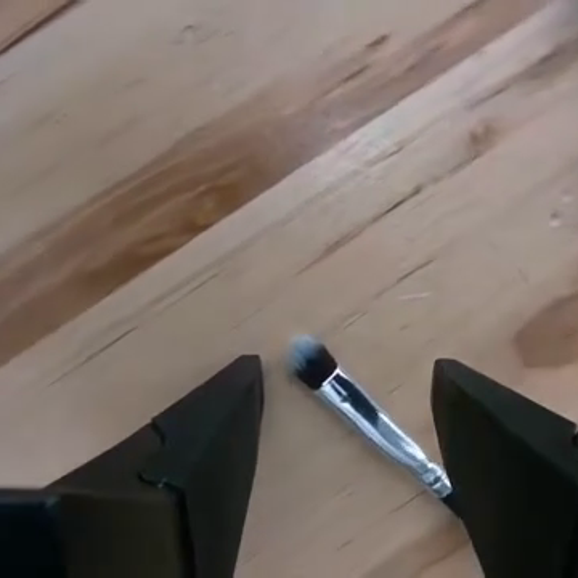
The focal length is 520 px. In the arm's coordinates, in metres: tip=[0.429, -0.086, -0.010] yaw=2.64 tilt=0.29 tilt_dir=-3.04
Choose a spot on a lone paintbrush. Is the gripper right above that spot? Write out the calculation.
Lone paintbrush: pixel (368, 416)
Spot straight below the gripper: (335, 374)
Gap right in the image ≈ 0.008 m
Gap up in the image ≈ -0.010 m
Image right, in the arm's axes = (cos(yaw), sin(yaw)) = (cos(2.64), sin(2.64)) = (-0.877, 0.481)
Image up, in the arm's axes = (-sin(yaw), cos(yaw)) = (-0.481, -0.877)
Move = gap right · image right + gap up · image up = 0.008 · (-0.877, 0.481) + (-0.010) · (-0.481, -0.877) = (-0.002, 0.013) m
New position = tip + move = (0.429, -0.086) + (-0.002, 0.013) = (0.427, -0.073) m
Distance to move = √((-0.002)² + 0.013²) = 0.013 m
Lined up (within 0.02 m)? 0.013 < 0.02, so yes
